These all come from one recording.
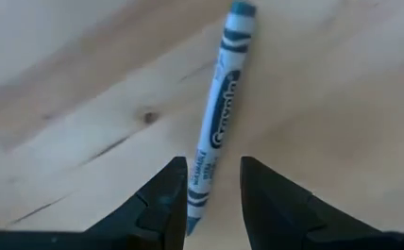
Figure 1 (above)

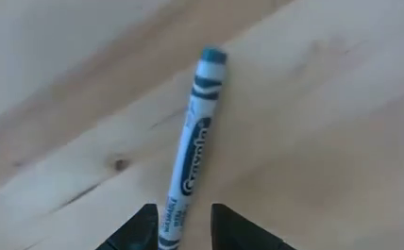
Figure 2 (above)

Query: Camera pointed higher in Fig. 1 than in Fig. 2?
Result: No.
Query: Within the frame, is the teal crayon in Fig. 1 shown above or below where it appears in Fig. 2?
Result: Above.
